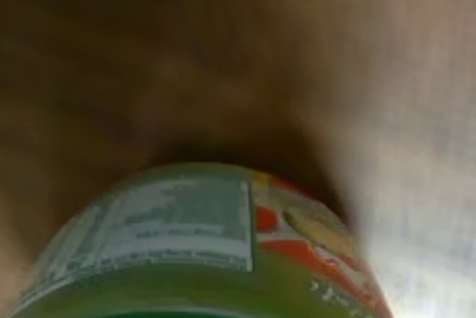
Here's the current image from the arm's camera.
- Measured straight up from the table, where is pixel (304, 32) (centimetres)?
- Approximately 0.0 cm.
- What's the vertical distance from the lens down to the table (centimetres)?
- Approximately 12.1 cm.
